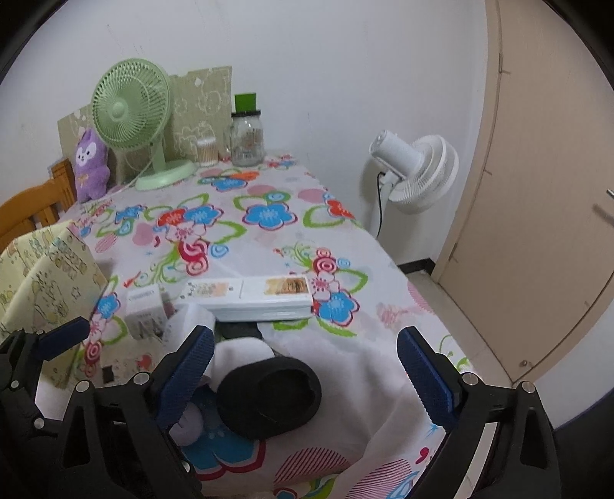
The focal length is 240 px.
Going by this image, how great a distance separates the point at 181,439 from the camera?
0.358ft

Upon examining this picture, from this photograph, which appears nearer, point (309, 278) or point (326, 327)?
point (326, 327)

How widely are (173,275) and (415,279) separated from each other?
1.335m

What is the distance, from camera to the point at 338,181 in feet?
2.619

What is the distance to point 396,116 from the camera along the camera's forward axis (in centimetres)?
68.2

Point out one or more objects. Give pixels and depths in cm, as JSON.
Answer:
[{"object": "black puck", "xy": [269, 395], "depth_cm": 13.3}]

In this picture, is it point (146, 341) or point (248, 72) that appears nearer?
point (146, 341)

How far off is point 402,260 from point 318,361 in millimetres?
1159

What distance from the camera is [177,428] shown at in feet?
0.374

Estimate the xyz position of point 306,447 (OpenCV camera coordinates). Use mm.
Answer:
(1, 123, 122)

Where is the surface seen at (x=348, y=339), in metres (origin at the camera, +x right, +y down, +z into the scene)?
(0.037, 0.064, 0.189)

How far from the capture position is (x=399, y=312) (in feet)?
0.708

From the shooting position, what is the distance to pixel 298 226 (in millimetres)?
327

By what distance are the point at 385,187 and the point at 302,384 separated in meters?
0.677

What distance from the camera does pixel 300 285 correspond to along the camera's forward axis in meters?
0.209

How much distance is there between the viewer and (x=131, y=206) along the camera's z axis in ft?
1.272

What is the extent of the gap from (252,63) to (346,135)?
38.5 centimetres

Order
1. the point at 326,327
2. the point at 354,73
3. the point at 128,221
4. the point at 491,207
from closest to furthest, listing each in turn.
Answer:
the point at 326,327 → the point at 128,221 → the point at 354,73 → the point at 491,207
